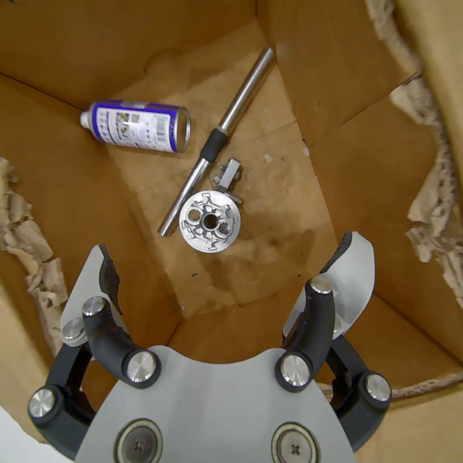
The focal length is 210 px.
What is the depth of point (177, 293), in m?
0.273
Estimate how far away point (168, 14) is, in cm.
16.2
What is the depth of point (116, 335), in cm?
6.9
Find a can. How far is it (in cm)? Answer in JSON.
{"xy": [151, 126], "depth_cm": 20.1}
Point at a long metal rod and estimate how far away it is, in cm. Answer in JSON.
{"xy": [229, 122], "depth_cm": 22.4}
